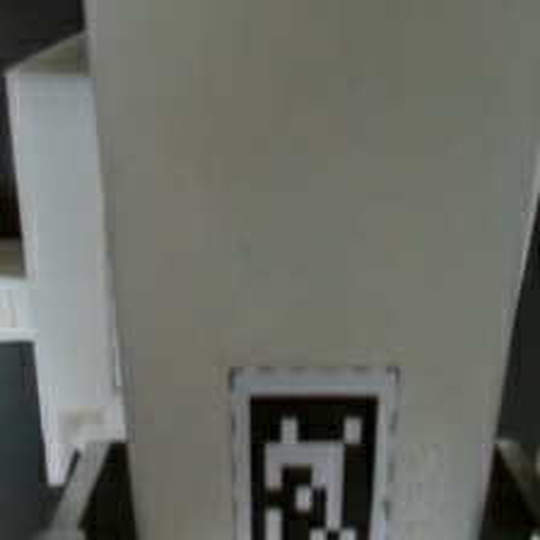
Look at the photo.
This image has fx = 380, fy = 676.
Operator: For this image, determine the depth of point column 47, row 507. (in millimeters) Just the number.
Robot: 262
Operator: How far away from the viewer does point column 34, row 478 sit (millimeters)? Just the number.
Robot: 257
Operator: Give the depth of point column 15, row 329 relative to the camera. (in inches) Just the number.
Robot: 7.9
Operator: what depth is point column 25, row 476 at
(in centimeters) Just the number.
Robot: 25.6
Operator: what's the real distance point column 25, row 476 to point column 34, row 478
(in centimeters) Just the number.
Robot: 0.7
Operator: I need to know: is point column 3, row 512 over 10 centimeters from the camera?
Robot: Yes
